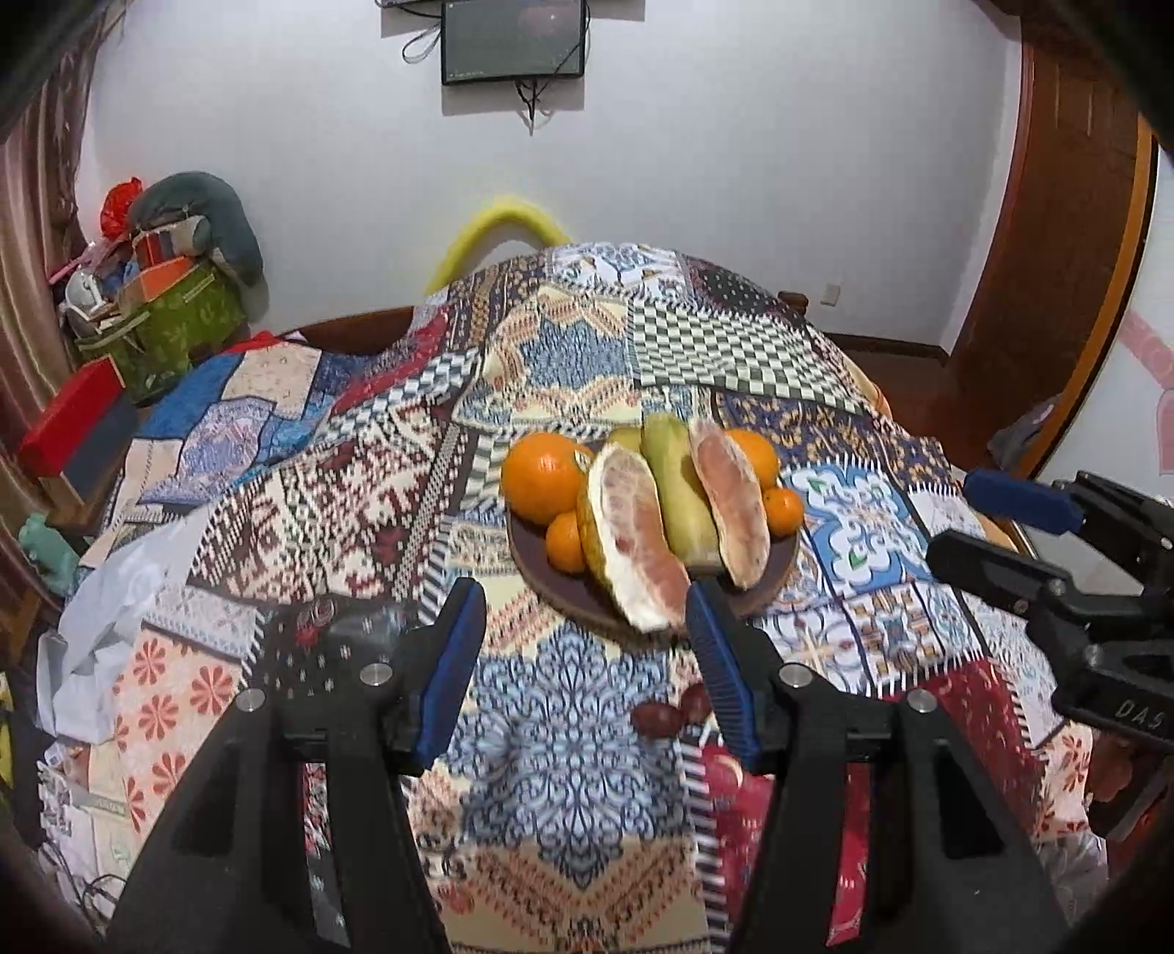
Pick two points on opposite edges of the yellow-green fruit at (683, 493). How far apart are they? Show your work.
True size ≈ 2.7 cm
Edge pixels: (660, 500), (703, 487)
Size in pixels = √((703 - 660)² + (500 - 487)²) = 45 px
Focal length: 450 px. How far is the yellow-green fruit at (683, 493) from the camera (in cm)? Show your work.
Depth = focal length × true size / size in pixels = 450 × 2.7 / 45 = 27.0 cm
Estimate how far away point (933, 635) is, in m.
0.221
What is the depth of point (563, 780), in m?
0.178
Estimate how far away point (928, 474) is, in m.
0.359
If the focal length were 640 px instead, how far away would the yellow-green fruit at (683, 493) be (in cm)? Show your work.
Depth = focal length × true size / size in pixels = 640 × 2.7 / 45 = 38.4 cm
